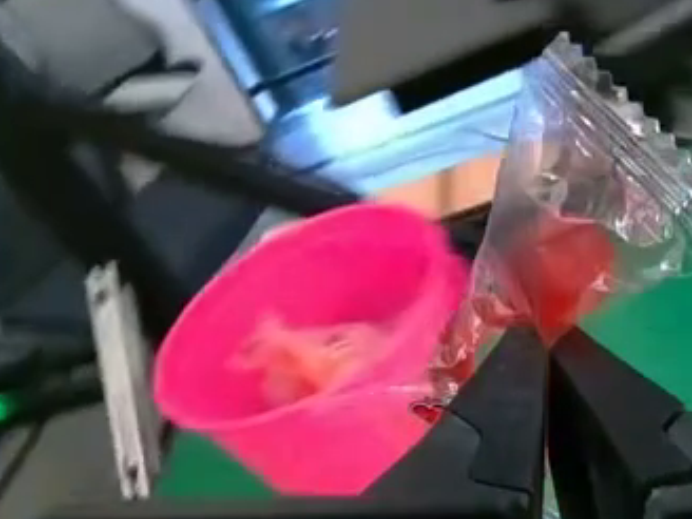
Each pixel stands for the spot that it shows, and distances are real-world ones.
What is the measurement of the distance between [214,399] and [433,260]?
12.0 cm

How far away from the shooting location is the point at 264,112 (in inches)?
135.23

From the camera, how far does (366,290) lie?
0.380 meters

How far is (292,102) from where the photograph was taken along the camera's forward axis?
340.5cm

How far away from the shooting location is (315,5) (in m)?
3.118

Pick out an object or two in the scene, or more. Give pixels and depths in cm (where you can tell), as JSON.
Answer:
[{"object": "pink bucket", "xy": [313, 370], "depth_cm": 32.8}, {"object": "clear-wrapped red candy", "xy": [585, 222]}]

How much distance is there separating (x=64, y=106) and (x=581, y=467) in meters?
0.423

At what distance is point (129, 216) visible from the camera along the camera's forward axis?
0.495 m

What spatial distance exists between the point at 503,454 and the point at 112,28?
3.280m

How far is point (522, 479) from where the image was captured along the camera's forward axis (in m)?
0.059

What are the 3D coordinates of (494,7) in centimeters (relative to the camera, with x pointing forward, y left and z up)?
(75.6, -17.0, 28.9)

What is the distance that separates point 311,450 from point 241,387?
0.073m

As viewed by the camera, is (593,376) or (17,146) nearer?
(593,376)

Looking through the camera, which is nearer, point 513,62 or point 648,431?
point 648,431

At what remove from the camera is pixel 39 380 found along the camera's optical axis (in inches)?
25.22

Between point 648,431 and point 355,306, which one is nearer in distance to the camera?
point 648,431

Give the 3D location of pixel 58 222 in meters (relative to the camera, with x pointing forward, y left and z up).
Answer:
(0.481, 0.179, 0.024)

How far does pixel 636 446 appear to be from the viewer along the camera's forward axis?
63mm
